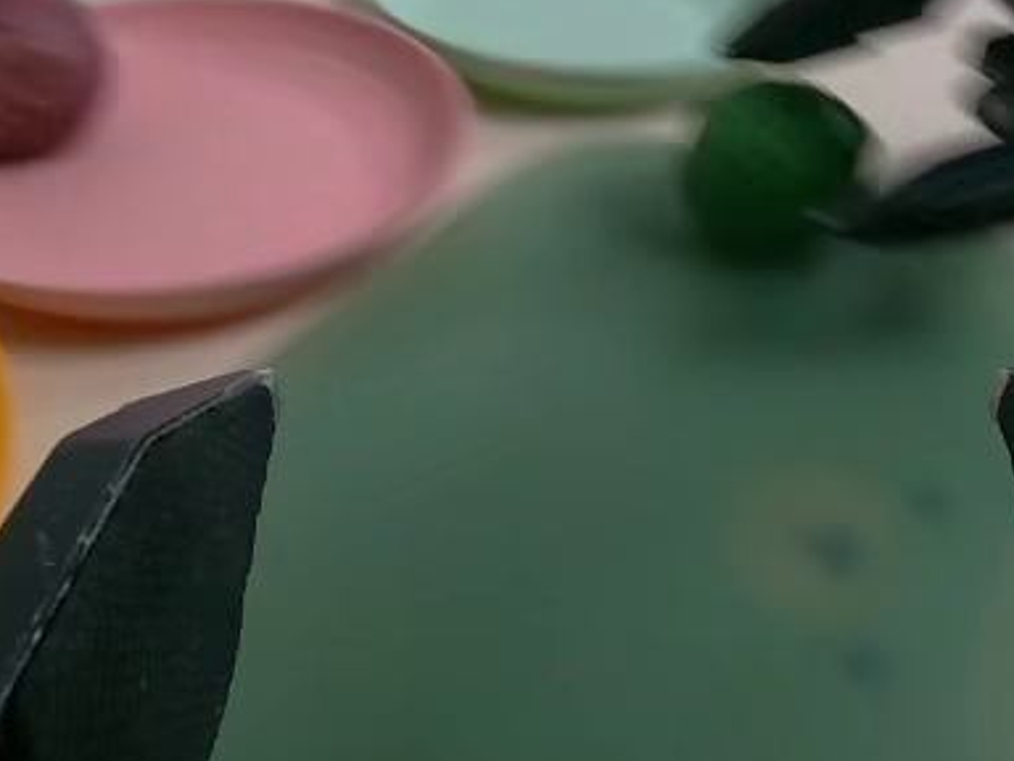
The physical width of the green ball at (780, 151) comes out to 4 cm.
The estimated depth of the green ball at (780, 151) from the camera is 30 cm.
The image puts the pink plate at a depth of 38 cm.
